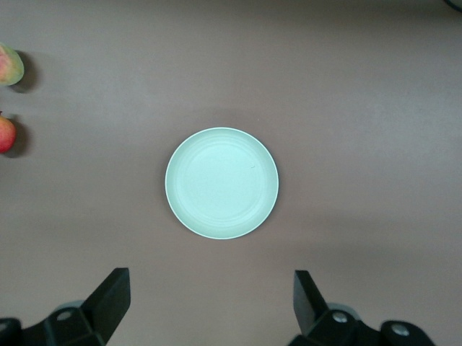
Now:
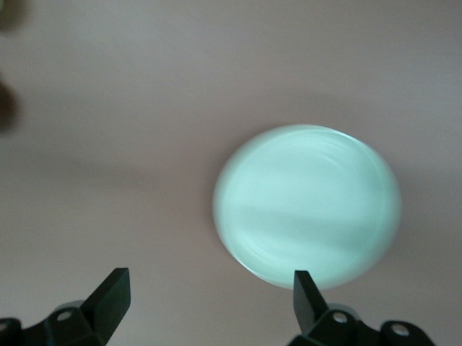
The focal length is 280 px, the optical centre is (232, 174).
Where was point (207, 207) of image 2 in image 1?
[159, 190]
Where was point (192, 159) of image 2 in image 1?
[146, 159]
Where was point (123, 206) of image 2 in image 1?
[101, 197]
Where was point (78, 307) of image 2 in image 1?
on the gripper
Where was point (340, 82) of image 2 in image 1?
[231, 101]
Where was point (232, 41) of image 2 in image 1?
[163, 84]
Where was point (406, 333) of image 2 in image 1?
on the gripper
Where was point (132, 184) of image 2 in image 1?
[107, 180]
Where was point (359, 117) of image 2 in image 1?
[246, 120]
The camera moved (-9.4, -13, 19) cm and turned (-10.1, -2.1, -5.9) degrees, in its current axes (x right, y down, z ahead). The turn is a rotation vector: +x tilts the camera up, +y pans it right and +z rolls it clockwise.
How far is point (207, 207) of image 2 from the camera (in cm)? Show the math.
Same point in image 1: (159, 190)
Lens distortion: small
Corrected for the turn = (159, 190) rotated by (10.1, 2.1, 5.9) degrees = (171, 134)
Parallax in y = 134 - 207 = -73 px
Pixels from centre = 134 - 174 = -40 px
Depth = (focal length · move down - pixels from centre · move ahead) / parallax = (280 · (-13) - (-40) · 19) / (-73) = (-3640 - (-760)) / (-73) = -2880 / (-73) = 39.5 cm
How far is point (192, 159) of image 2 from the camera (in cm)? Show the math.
Same point in image 1: (146, 159)
Lens distortion: small
Corrected for the turn = (146, 159) rotated by (10.1, 2.1, 5.9) degrees = (159, 100)
Parallax in y = 100 - 159 = -59 px
Pixels from centre = 100 - 174 = -74 px
Depth = (focal length · move down - pixels from centre · move ahead) / parallax = (280 · (-13) - (-74) · 19) / (-59) = (-3640 - (-1406)) / (-59) = -2234 / (-59) = 37.9 cm
